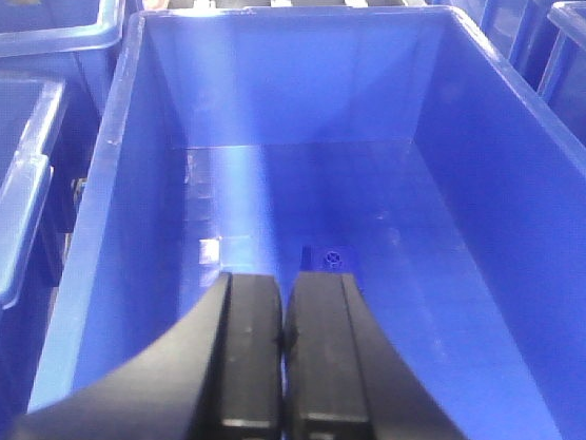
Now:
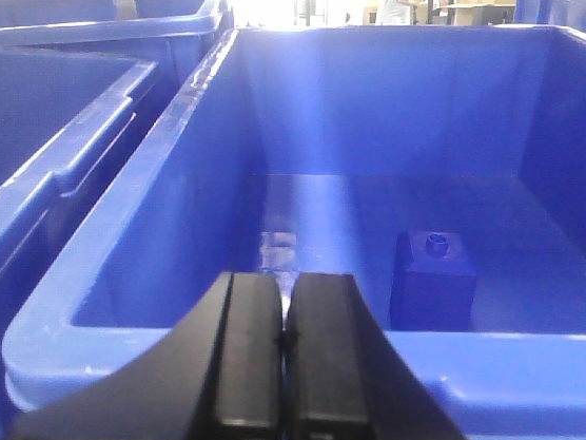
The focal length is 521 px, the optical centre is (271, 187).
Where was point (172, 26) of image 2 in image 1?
[76, 41]
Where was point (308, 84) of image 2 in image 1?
[220, 67]
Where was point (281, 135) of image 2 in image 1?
[198, 114]
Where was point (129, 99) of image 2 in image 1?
[45, 158]
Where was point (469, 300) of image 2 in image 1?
hidden
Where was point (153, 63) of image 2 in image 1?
[60, 86]
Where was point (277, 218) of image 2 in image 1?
[198, 203]
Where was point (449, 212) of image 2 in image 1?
[352, 185]
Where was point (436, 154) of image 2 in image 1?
[343, 123]
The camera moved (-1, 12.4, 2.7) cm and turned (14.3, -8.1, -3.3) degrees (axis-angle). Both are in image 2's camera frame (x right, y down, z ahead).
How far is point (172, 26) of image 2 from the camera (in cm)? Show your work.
Match in image 1: (76, 41)
Lens distortion: small
With the camera's turn undone = (76, 41) rotated by (-14.3, 8.1, 3.3) degrees = (167, 170)
Disparity in y = 170 − 26 = 144 px
Pixels from centre = 170 − 187 = -17 px
Depth = (focal length × move down − pixels from centre × move ahead) ÷ disparity = (521 × 12.4 − (-17) × 2.7) ÷ 144 = (6460.4 − (-45.9)) ÷ 144 = 6506.3 ÷ 144 = 45.2 cm
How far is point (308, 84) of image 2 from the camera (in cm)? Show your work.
Match in image 1: (220, 67)
Lens distortion: small
With the camera's turn undone = (220, 67) rotated by (-14.3, 8.1, 3.3) degrees = (298, 199)
Disparity in y = 199 − 84 = 115 px
Pixels from centre = 199 − 187 = 12 px
Depth = (focal length × move down − pixels from centre × move ahead) ÷ disparity = (521 × 12.4 − 12 × 2.7) ÷ 115 = (6460.4 − 32.4) ÷ 115 = 6428 ÷ 115 = 55.9 cm
